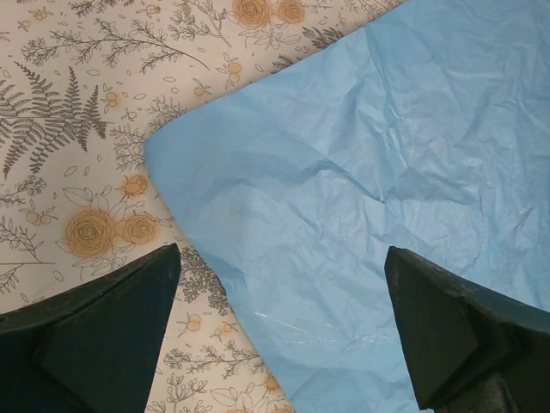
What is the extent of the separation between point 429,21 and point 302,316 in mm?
344

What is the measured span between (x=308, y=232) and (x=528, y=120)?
29.5cm

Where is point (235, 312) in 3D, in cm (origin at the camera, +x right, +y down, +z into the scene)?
(-3.4, 9.3, 32.2)

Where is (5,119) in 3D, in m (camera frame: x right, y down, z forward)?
(-0.230, -0.074, 0.321)

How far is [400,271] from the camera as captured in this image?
13.1cm

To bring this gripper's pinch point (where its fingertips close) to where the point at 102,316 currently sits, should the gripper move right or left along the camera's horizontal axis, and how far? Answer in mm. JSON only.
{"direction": "left", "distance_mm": 45}

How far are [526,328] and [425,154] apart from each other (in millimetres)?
350

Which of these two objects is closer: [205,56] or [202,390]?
[202,390]

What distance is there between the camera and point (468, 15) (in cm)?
41.4

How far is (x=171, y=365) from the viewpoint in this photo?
1.069 ft

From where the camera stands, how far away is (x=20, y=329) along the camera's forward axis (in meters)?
0.07

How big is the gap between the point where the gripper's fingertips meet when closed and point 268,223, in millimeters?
185

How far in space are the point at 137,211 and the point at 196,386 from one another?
0.17m

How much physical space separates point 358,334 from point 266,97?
9.52 inches

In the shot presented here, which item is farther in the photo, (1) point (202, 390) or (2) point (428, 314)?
(1) point (202, 390)

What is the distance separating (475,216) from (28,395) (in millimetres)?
412

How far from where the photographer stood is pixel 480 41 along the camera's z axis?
41.3cm

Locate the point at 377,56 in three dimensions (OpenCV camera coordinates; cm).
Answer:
(10.5, -15.3, 37.5)

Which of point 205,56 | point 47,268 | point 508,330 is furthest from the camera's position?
point 205,56

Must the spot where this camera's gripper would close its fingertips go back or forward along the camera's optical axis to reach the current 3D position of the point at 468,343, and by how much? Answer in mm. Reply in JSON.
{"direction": "back", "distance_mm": 68}

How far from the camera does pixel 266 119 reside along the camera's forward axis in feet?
1.14

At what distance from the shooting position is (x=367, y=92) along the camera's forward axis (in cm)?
35.8

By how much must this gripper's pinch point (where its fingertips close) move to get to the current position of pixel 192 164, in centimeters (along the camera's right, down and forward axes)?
(-7.5, -5.6, 17.4)

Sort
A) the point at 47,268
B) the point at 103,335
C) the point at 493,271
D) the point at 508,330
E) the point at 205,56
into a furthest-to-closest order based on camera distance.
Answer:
1. the point at 493,271
2. the point at 205,56
3. the point at 47,268
4. the point at 103,335
5. the point at 508,330

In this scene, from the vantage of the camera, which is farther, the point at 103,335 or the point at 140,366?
the point at 140,366

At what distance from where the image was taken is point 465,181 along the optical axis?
1.275ft

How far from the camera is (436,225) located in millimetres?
377
